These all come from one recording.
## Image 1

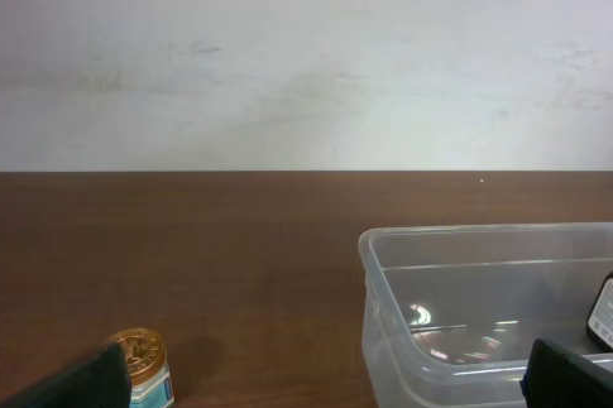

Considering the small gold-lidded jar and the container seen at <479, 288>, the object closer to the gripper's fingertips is the small gold-lidded jar.
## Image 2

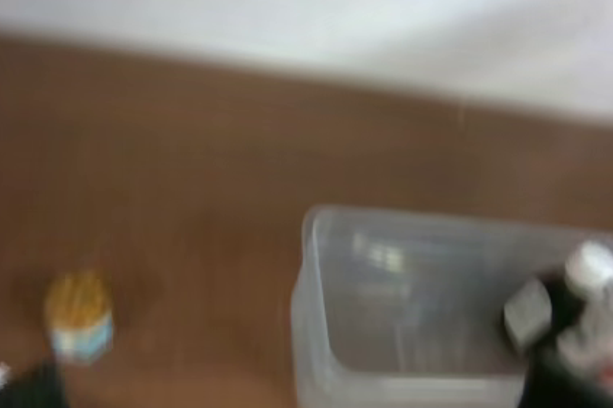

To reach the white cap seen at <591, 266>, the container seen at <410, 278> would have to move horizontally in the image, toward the right.
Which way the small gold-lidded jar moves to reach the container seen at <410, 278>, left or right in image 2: right.
